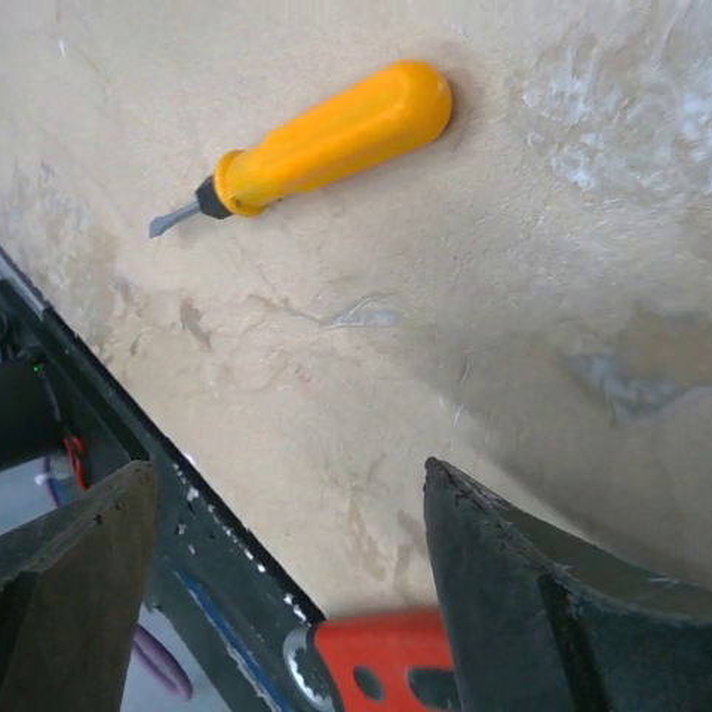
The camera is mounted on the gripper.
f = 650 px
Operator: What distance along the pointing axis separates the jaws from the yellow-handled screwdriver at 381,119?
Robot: 0.050 metres
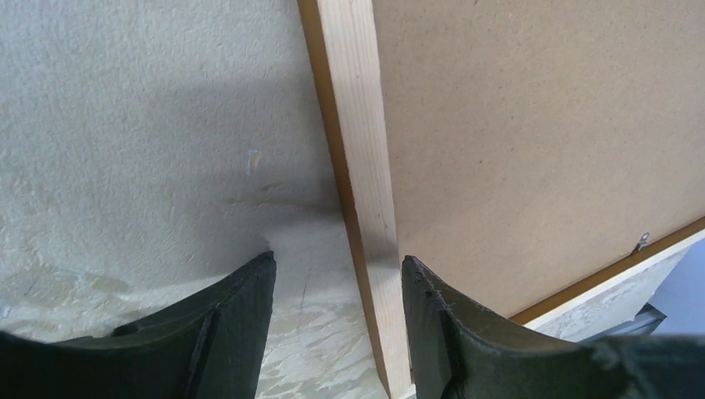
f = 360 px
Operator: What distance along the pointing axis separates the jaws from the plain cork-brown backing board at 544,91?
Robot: 0.053 metres
